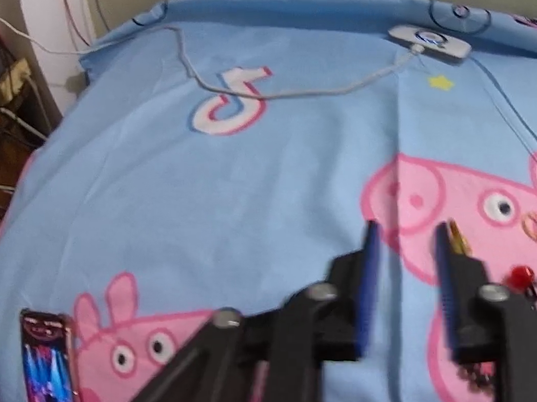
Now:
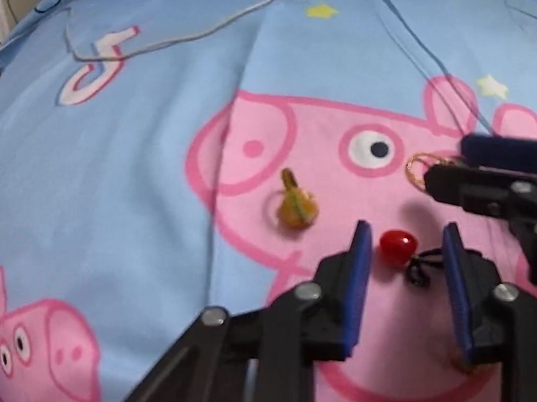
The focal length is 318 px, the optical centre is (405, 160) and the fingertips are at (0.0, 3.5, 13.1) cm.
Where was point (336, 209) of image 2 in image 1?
[482, 250]
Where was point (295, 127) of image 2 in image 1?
[444, 187]
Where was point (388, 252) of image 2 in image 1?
[516, 280]
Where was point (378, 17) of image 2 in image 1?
[486, 92]
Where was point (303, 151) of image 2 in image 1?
[453, 206]
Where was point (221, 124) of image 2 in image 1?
[386, 179]
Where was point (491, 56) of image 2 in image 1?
out of view
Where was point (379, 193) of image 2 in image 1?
[508, 240]
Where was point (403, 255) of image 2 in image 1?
[525, 282]
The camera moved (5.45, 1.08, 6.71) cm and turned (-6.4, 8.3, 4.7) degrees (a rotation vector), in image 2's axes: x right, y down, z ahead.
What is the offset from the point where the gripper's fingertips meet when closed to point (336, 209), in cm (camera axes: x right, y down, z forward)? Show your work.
Match in image 1: (482, 250)
Lens distortion: small
With the camera's turn undone = (482, 250) rotated by (6.4, -8.3, -4.7) degrees = (439, 207)
Shift in x = 439 - 336 = 103 px
Pixels from centre = 439 - 405 = 34 px
Depth = (focal length × move right - pixels from centre × move ahead) / shift = (318 × 5.45 - 34 × 6.71) / 103 = (1733.1 - 228.14) / 103 = 1504.96 / 103 = 14.6 cm
Right of the camera = (x - centre x) × depth / focal length = (336 - 405) × 14.6 / 318 = -3.2 cm
Down from the camera = (y - centre y) × depth / focal length = (209 - 160) × 14.6 / 318 = 2.2 cm
From the fingertips = (right, down, depth) - fingertips = (-3.2, 2.2, 14.6) - (0.0, 3.5, 13.1) = (-3.2, -1.3, 1.5) cm
If I closed now, would that point be between the fingertips? no
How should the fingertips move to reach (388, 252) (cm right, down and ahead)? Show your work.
Match in image 1: (516, 280)
Lens distortion: too large to triangulate
Depth by eye ≈ 12.3 cm
Right of the camera = (x - centre x) × depth / focal length = (388 - 405) × 12.3 / 318 = -0.7 cm
Down from the camera = (y - centre y) × depth / focal length = (252 - 160) × 12.3 / 318 = 3.6 cm
From the fingertips = (right, down, depth) - fingertips = (-0.7, 3.6, 12.3) - (0.0, 3.5, 13.1) = (-0.7, 0.1, -0.8) cm
If I closed now, would that point be between the fingertips? yes
